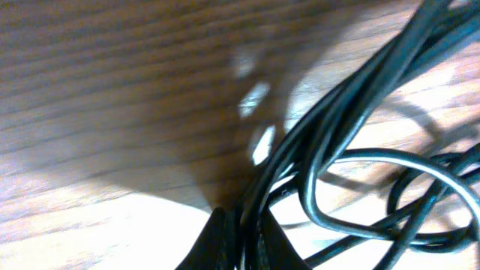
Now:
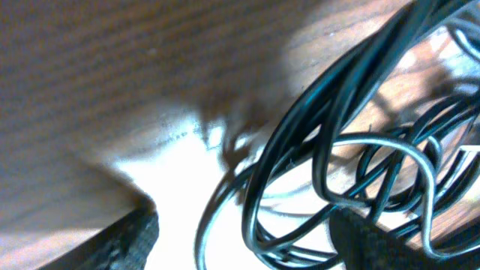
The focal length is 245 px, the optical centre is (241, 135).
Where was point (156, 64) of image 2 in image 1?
[259, 43]
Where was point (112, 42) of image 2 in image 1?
[224, 12]
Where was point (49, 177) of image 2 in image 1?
[127, 141]
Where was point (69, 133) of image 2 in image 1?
[158, 100]
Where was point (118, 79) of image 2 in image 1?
[219, 51]
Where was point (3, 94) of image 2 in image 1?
[112, 49]
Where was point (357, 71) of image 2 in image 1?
moved
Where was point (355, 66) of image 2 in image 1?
moved
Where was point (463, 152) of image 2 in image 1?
out of view
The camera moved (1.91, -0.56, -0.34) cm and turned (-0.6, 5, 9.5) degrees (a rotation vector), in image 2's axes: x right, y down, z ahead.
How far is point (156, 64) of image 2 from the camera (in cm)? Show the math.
Same point in image 1: (259, 43)
Lens distortion: small
Without the rotation = (259, 43) rotated by (0.6, -5, -9.5) degrees = (222, 40)
Disparity in x = 222 - 156 = 66 px
Pixels from centre = 222 - 241 = -19 px
Depth = (focal length × move right - pixels from centre × move ahead) / disparity = (245 × 1.91 - (-19) × (-0.34)) / 66 = (467.95 - 6.46) / 66 = 461.49 / 66 = 7.0 cm
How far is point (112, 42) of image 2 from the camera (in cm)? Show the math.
Same point in image 1: (224, 12)
Lens distortion: small
Without the rotation = (224, 12) rotated by (0.6, -5, -9.5) degrees = (182, 13)
Disparity in x = 182 - 112 = 70 px
Pixels from centre = 182 - 241 = -59 px
Depth = (focal length × move right - pixels from centre × move ahead) / disparity = (245 × 1.91 - (-59) × (-0.34)) / 70 = (467.95 - 20.06) / 70 = 447.89 / 70 = 6.4 cm
